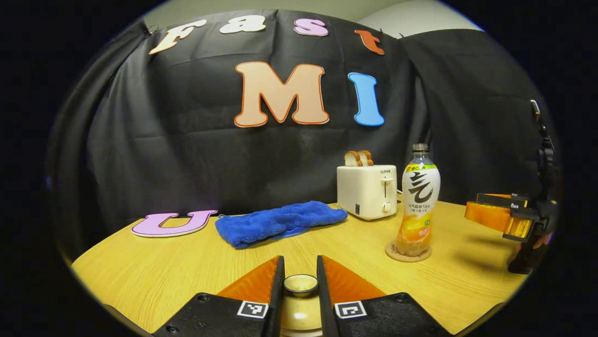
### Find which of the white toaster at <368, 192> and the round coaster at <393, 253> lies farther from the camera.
Farther: the white toaster

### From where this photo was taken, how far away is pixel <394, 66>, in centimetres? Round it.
It's roughly 69 centimetres from the lens.

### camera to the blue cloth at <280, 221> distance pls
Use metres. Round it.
0.39 metres.

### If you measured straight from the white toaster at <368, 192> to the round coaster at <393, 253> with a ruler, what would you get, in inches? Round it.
It's about 8 inches.

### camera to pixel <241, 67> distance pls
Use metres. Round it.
0.55 metres or so.

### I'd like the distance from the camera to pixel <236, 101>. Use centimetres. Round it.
56 centimetres or so.

